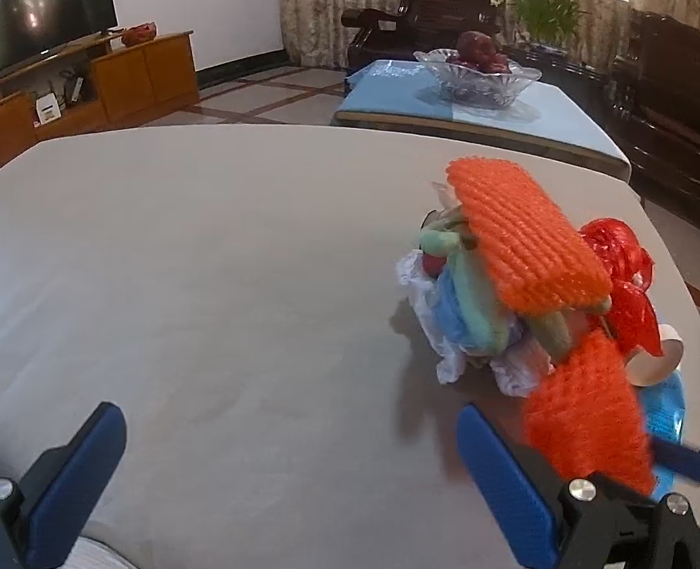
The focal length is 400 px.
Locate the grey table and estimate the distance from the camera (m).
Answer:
[159,293], 0.326 m

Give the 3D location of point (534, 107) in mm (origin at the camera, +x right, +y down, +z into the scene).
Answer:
(434, -399, 783)

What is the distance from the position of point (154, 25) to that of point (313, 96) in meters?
1.33

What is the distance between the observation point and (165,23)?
245.4 centimetres

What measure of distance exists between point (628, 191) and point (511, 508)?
60.2 cm

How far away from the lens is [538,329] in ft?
0.66

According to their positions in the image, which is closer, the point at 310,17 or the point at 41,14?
the point at 41,14

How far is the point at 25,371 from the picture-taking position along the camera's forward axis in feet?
0.83

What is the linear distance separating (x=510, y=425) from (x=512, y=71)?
0.81 m

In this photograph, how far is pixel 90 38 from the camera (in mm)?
1969

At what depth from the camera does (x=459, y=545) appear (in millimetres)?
178

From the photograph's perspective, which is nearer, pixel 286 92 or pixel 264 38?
pixel 286 92

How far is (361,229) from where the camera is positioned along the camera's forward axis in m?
0.39

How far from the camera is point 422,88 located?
2.737ft

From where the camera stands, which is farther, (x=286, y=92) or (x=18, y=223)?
(x=286, y=92)

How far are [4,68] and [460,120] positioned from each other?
8.857 ft

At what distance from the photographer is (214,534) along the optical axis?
18.1 centimetres

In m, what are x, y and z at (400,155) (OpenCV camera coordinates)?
(0.072, -0.177, 0.530)
